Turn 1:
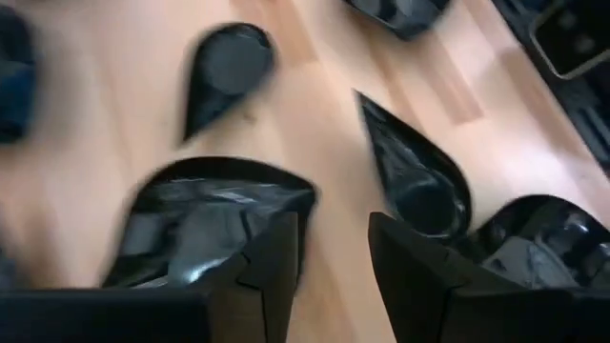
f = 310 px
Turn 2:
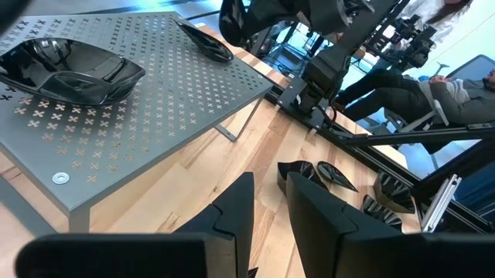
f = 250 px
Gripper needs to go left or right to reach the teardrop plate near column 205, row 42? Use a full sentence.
Aligning the TCP with the teardrop plate near column 205, row 42 requires a shift to the left.
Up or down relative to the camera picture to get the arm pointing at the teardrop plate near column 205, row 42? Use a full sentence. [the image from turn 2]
Seen from the hand camera, aiming at the teardrop plate near column 205, row 42 calls for a shift up.
